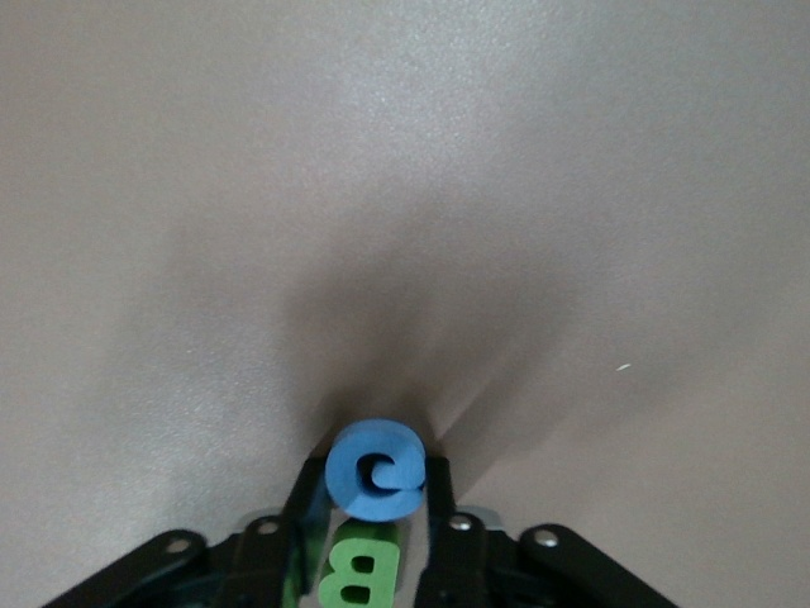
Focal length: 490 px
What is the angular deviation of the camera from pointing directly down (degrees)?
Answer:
About 12 degrees.
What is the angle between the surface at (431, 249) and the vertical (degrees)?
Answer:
About 90 degrees.
